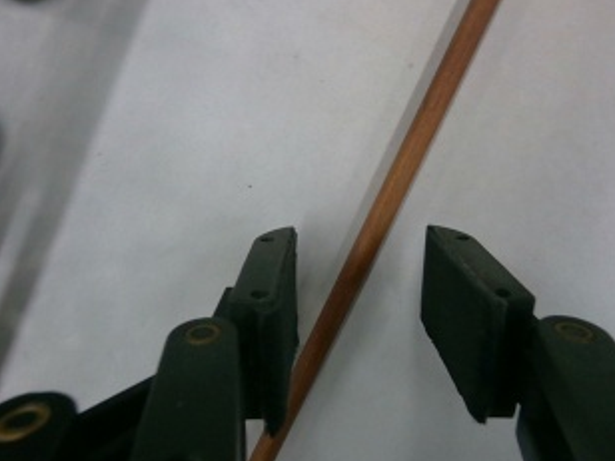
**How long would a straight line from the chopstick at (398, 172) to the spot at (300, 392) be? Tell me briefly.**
About 67mm apart.

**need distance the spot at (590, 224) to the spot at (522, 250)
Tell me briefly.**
It comes to 22mm.

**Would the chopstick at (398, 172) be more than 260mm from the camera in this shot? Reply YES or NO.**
NO

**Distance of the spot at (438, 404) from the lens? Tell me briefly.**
The depth is 121mm.

